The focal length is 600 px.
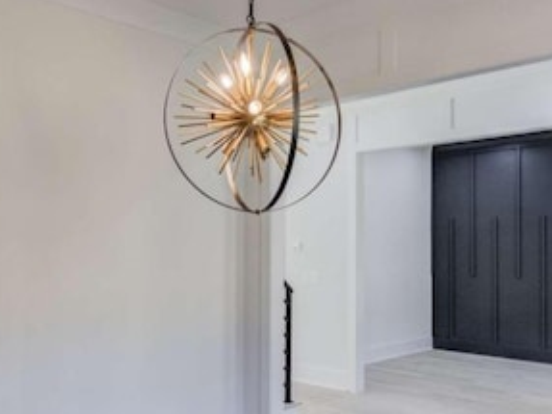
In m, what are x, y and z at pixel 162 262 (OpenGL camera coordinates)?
(-0.80, -0.39, -4.10)

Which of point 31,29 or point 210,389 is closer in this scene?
point 31,29

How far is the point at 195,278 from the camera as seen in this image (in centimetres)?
433

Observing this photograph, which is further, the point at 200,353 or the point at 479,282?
the point at 479,282

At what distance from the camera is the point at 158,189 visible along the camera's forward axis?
161 inches

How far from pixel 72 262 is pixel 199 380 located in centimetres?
139

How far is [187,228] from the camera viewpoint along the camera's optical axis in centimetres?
429

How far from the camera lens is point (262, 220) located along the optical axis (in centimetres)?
466

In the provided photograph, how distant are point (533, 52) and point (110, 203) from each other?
8.32ft

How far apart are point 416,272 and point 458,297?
645mm

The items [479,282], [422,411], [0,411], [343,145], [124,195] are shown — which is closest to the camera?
[0,411]

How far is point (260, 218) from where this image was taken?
4660 mm

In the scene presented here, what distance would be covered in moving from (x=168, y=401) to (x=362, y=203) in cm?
336

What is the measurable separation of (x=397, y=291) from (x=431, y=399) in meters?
2.28

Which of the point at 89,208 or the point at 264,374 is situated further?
the point at 264,374

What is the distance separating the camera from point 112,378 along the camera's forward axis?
374 centimetres

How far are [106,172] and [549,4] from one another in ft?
8.58

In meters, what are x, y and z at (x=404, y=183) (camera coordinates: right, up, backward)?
(1.67, 0.29, -8.48)

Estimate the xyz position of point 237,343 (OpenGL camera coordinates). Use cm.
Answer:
(-31, -107, -462)

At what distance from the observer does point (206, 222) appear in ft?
14.5

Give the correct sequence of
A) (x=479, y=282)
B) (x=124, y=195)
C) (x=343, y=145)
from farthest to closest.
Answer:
(x=479, y=282), (x=343, y=145), (x=124, y=195)

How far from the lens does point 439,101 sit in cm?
690

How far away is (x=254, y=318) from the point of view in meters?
4.61
